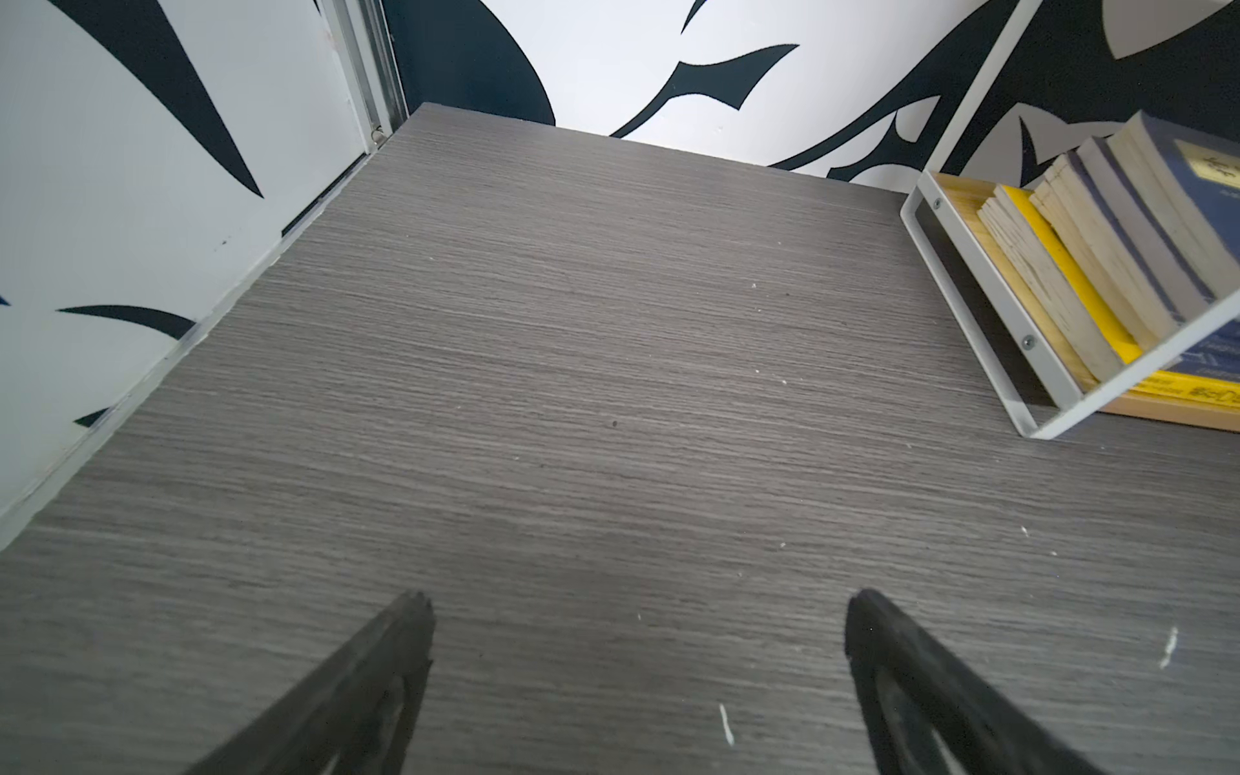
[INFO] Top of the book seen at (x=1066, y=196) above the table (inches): 3
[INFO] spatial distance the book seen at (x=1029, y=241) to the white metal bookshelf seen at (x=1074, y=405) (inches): 4
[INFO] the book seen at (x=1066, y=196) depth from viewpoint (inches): 10
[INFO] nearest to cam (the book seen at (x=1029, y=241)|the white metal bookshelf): white metal bookshelf
